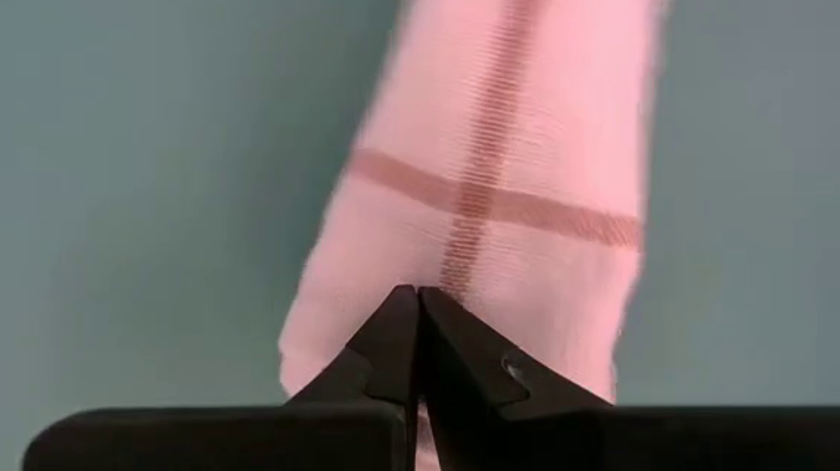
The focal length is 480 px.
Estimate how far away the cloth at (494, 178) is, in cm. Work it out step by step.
Physical size ≈ 7.3 cm
Opposite edges: (348, 160), (644, 197)
Apparent size = √((644 − 348)² + (197 − 160)²) = 298 px
Distance from the camera = focal length × physical size / apparent size = 480 × 7.3 / 298 = 11.8 cm
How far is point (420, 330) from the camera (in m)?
0.090
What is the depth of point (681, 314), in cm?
15.8
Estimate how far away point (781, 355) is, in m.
0.165
